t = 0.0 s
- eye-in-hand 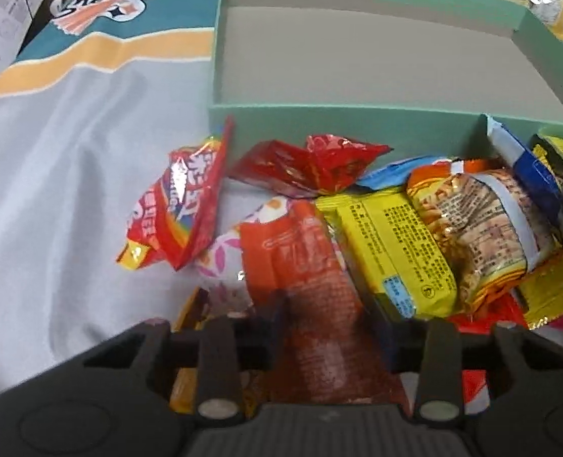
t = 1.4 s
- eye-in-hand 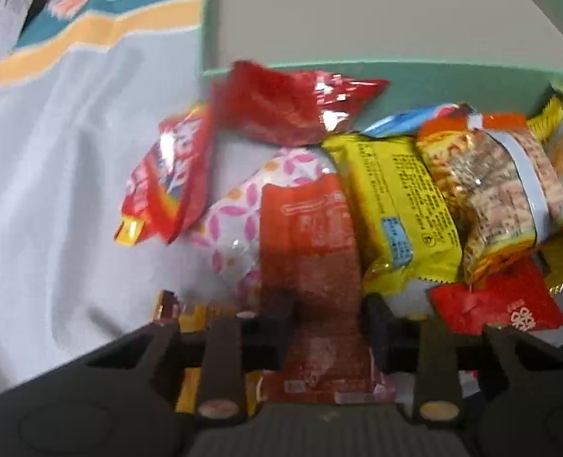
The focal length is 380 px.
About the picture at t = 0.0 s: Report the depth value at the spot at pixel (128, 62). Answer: 0.288 m.
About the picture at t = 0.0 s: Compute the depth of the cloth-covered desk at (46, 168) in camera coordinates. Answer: About 0.222 m from the camera.
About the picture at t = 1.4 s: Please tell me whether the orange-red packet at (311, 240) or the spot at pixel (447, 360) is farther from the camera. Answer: The orange-red packet at (311, 240) is further away.
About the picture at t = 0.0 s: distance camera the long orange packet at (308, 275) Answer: 0.165 m from the camera.
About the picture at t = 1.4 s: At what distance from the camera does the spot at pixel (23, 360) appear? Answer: About 0.163 m.
